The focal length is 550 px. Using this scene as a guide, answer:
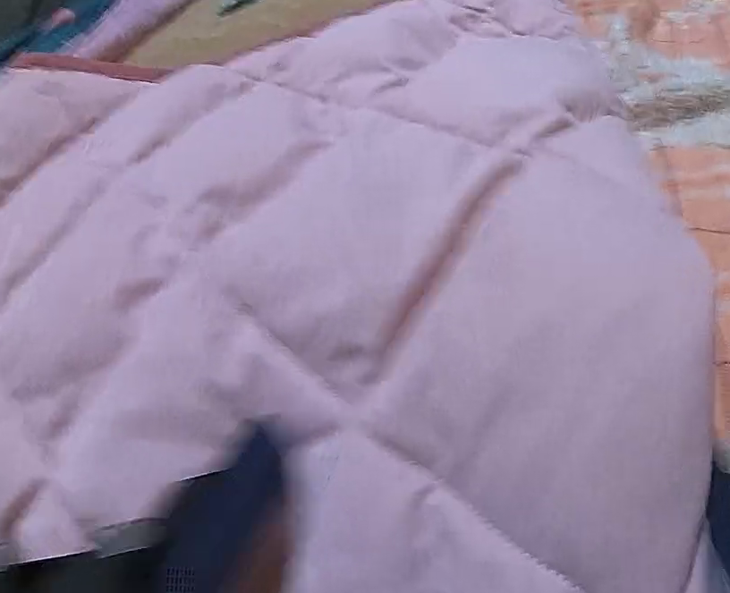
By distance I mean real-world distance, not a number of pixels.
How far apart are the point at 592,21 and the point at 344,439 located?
0.38m

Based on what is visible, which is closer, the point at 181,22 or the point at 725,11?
the point at 725,11

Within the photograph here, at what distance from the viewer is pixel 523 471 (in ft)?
0.34

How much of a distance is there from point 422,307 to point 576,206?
46mm

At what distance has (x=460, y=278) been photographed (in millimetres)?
128

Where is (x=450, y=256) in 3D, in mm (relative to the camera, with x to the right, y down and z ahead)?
(21, -10, 132)

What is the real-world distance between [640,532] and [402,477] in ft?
0.17

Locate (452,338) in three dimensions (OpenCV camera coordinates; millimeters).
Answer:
(19, 9, 121)

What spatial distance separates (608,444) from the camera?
9.9 centimetres

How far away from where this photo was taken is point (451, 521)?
10.5 cm

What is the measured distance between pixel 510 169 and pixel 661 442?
0.08 meters

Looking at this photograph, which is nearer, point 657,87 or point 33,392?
point 33,392

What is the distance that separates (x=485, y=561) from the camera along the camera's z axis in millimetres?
99

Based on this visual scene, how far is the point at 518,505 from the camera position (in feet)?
0.33

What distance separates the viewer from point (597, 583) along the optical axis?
0.300 ft

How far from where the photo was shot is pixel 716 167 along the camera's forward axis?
22.3cm

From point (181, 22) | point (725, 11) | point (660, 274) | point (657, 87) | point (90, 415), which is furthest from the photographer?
point (181, 22)

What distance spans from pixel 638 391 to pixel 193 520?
0.09 meters

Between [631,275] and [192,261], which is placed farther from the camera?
[192,261]

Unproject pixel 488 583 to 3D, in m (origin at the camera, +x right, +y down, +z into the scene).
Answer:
(0.022, 0.058, 0.097)

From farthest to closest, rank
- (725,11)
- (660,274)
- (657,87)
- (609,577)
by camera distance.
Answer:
(725,11), (657,87), (660,274), (609,577)

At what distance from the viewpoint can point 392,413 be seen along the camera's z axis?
0.12m

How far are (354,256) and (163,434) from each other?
0.07m
